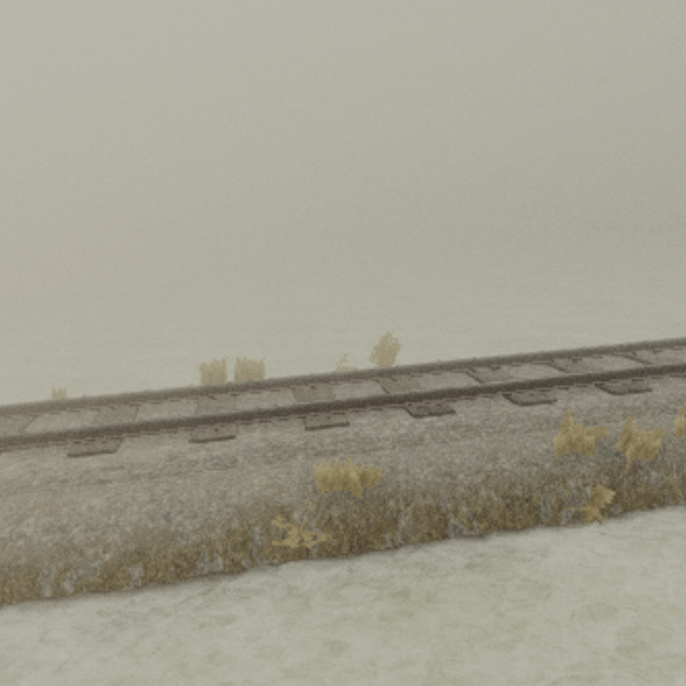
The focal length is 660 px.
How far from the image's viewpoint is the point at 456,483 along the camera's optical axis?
7.22m

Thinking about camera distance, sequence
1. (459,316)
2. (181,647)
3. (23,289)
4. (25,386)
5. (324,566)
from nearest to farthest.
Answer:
(181,647) < (324,566) < (25,386) < (459,316) < (23,289)

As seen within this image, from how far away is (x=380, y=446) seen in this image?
8060 millimetres

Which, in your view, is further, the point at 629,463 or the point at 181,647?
the point at 629,463

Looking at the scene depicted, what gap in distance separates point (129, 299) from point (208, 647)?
28684 millimetres

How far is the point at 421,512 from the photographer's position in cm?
703

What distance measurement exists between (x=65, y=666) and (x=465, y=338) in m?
15.9

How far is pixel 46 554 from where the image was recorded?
21.7ft

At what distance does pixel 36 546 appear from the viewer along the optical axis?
666cm

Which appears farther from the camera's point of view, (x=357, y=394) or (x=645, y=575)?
(x=357, y=394)

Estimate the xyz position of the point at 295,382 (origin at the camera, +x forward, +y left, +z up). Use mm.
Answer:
(10333, 723, -584)

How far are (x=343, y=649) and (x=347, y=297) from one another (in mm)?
24826

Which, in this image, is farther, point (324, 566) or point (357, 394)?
point (357, 394)

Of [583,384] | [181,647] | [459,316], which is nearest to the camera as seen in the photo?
[181,647]

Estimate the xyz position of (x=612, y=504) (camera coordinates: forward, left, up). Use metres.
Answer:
(7.27, -2.92, -1.73)

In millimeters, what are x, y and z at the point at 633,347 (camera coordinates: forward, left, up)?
(11198, -4941, -50)

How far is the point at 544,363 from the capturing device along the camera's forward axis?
436 inches

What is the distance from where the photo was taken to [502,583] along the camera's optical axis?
688 cm

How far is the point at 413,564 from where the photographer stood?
6.87 meters

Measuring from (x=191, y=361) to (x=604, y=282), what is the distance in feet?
68.2

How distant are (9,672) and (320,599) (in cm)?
277
